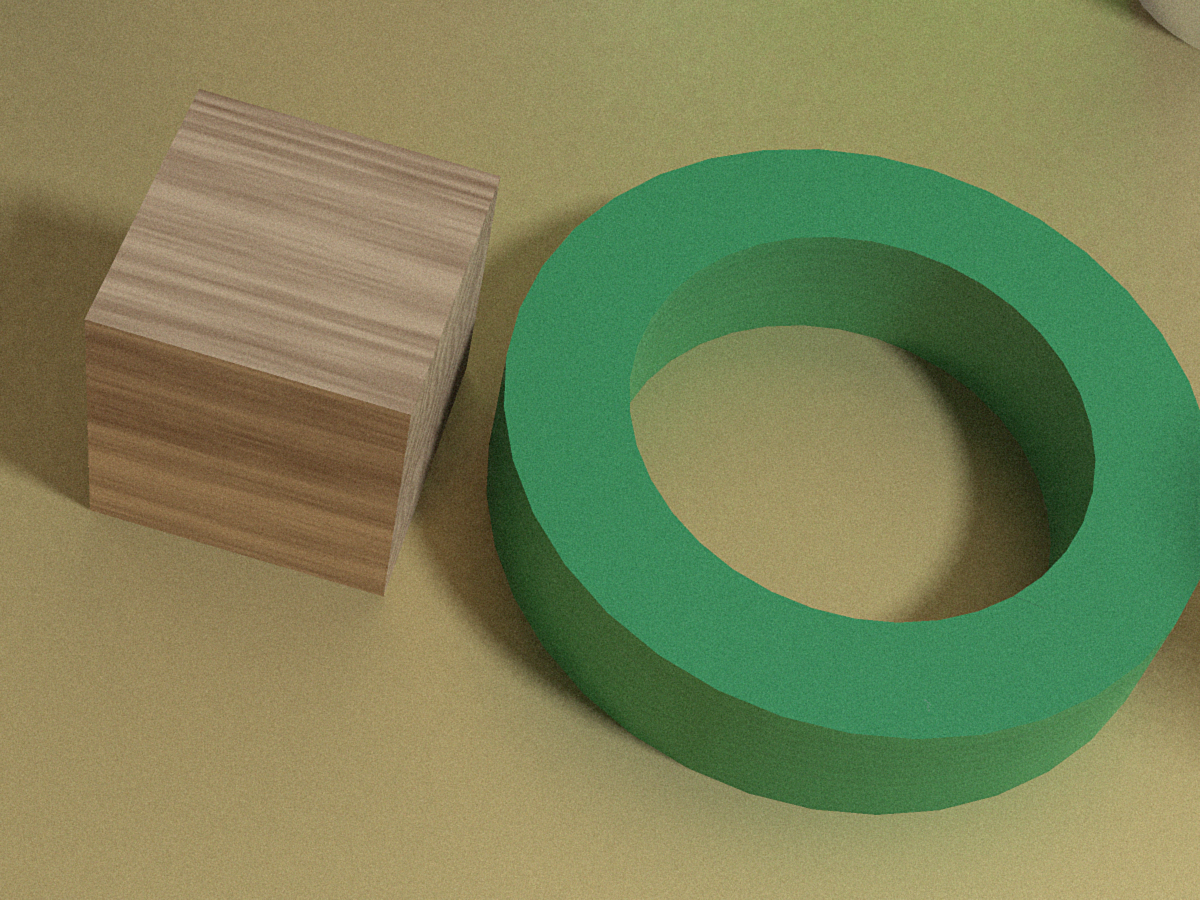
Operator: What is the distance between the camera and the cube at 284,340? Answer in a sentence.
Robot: From the look of it, the cube at 284,340 is 0.351 m from the camera.
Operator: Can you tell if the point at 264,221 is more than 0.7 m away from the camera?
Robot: nope
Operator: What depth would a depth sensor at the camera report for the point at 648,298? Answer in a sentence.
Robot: The distance between the lens and the point at 648,298 is 0.398 m.
